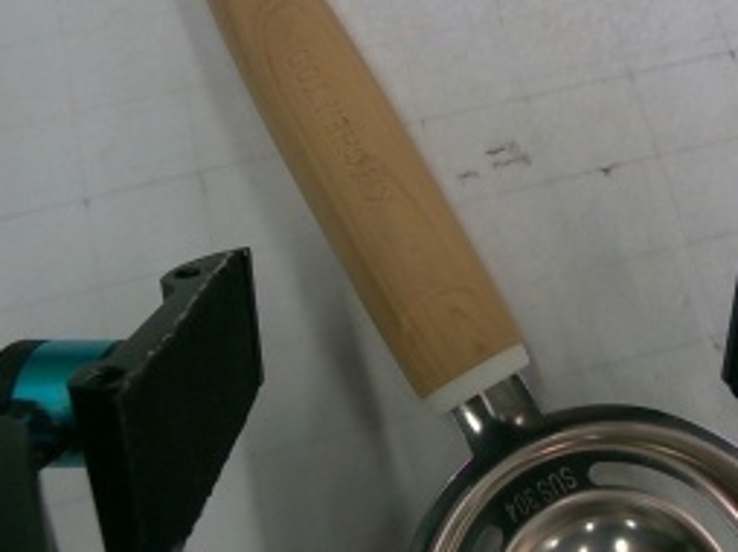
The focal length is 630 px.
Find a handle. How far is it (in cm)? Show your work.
Pixel: (393, 233)
Opposite edges: (292, 172), (394, 115)
Size in pixels = √((394 − 292)² + (172 − 115)²) = 117 px
Physical size ≈ 2.2 cm
Distance = focal length × physical size ÷ size in pixels = 630 × 2.2 ÷ 117 = 11.8 cm
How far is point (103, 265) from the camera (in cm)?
12.8
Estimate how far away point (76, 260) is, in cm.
12.8
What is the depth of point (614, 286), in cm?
12.8
